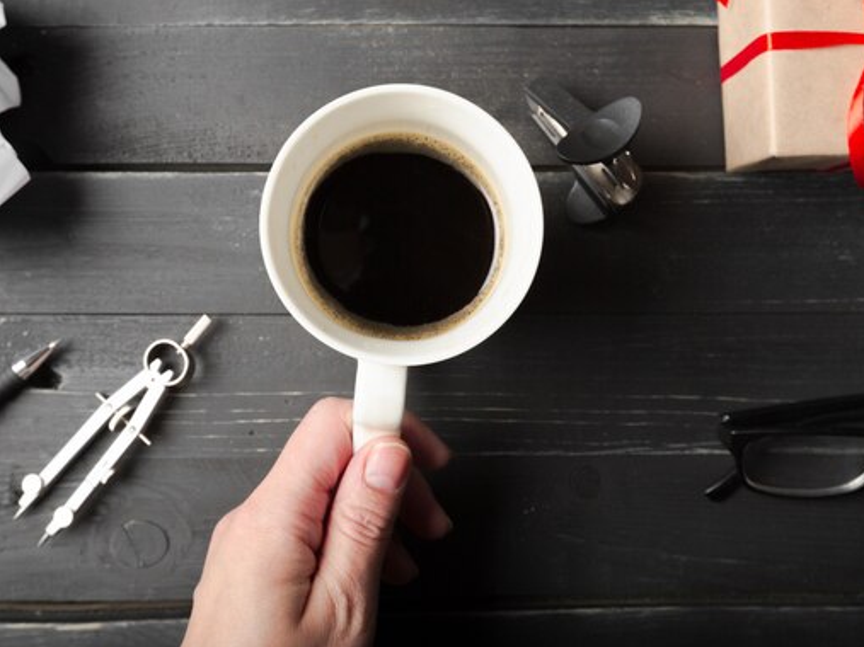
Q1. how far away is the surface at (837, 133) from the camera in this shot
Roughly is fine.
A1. About 35 cm

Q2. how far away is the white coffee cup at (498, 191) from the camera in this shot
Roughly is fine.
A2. About 34 cm

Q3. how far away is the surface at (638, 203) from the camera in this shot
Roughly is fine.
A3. About 39 cm

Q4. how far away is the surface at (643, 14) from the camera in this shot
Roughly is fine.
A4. About 39 cm

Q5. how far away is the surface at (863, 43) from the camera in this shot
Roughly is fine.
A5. About 35 cm

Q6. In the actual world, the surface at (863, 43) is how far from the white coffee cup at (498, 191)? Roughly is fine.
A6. About 13 cm

